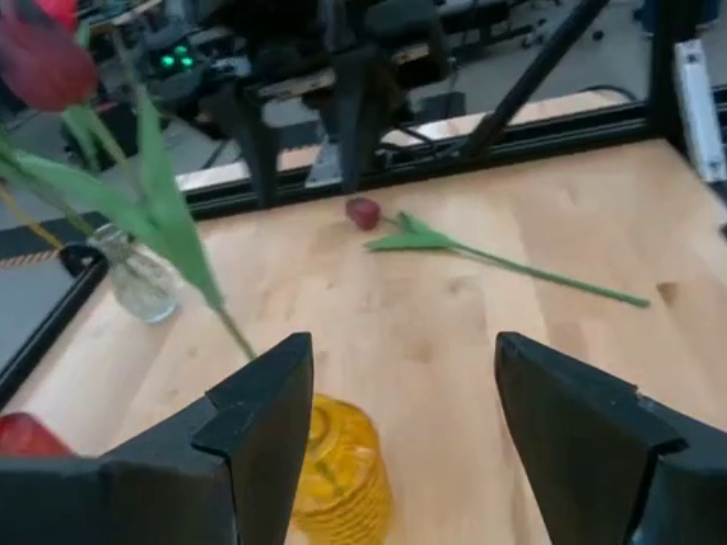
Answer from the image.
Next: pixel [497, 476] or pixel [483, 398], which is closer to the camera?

pixel [497, 476]

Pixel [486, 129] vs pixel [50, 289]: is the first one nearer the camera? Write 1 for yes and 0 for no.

1

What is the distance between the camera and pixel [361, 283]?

51.3 cm

